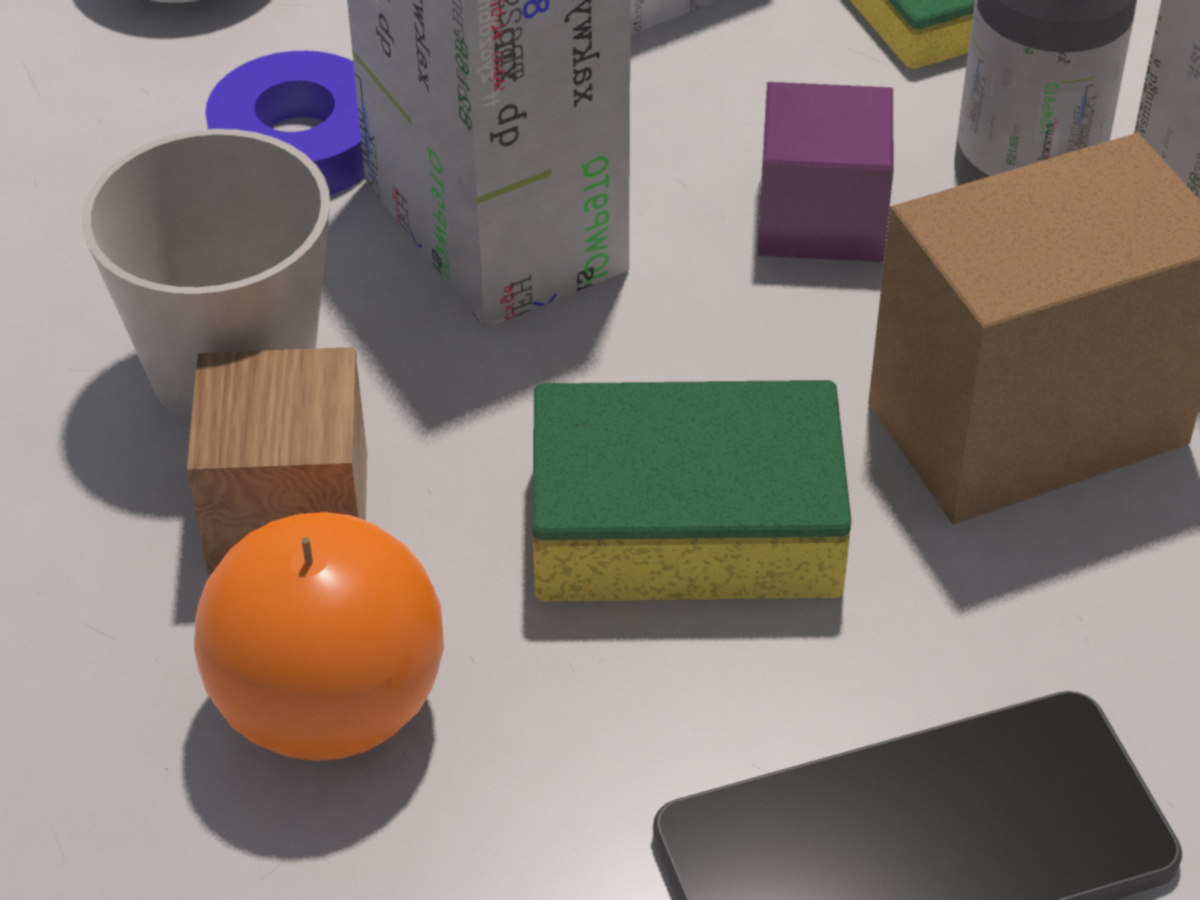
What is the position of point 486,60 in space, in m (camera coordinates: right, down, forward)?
(-0.038, -0.130, 0.797)

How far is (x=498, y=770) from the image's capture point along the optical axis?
2.467 ft

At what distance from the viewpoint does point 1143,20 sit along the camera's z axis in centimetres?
101.1

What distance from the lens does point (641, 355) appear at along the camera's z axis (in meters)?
0.877

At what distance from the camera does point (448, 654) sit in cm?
78.3

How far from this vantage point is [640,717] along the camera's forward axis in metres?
0.766

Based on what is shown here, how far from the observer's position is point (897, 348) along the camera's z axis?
2.685 feet

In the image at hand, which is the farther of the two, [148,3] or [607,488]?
[148,3]

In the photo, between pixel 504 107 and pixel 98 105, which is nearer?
pixel 504 107

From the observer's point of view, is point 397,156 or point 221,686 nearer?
point 221,686

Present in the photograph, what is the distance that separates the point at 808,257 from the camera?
910mm

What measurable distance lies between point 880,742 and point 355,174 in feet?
1.089

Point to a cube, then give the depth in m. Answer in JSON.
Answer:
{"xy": [826, 171], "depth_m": 0.878}

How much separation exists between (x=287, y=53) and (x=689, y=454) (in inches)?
11.29

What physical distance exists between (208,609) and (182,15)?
0.380m

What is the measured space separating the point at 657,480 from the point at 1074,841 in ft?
0.578

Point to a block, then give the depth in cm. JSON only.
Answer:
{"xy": [274, 441], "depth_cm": 77.6}

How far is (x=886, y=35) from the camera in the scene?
99.6cm

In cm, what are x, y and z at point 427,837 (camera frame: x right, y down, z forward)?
(-5.3, 11.9, 73.5)
